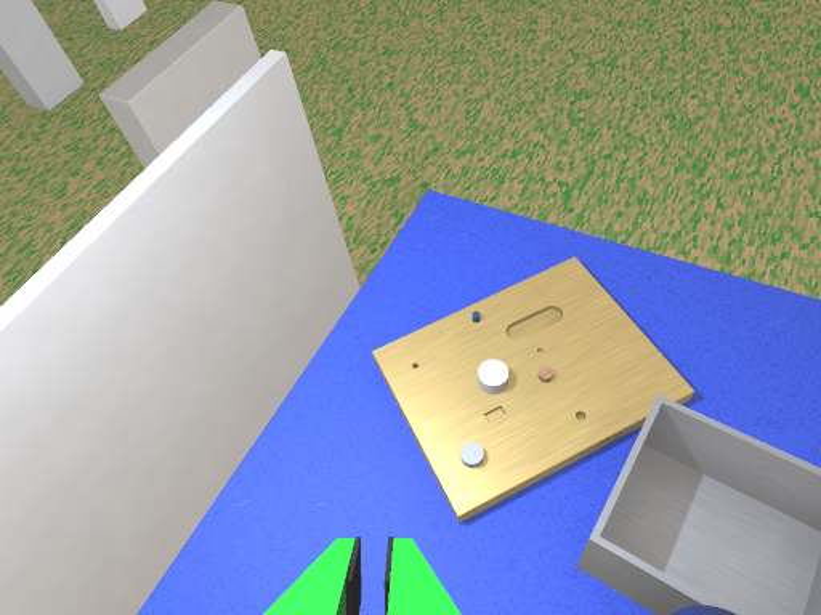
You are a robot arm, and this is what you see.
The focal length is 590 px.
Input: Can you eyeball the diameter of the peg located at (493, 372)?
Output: 2.5 centimetres
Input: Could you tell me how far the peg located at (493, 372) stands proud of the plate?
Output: 1.5 centimetres
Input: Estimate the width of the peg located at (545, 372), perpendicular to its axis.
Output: 1.2 centimetres
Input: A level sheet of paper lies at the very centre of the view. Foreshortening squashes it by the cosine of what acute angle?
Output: 36°
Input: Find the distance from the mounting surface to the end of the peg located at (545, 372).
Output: 0.7 centimetres
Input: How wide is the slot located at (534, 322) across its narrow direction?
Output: 1.9 centimetres
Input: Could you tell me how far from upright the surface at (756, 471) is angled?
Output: 0°
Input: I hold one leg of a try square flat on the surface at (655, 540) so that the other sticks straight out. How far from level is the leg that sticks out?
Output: 90°
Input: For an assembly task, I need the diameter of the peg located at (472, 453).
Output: 1.8 centimetres
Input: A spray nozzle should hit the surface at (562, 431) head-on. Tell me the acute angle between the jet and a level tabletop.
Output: 90°
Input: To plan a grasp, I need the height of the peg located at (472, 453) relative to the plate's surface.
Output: 0.8 centimetres
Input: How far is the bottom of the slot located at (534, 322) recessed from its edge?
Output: 0.6 centimetres
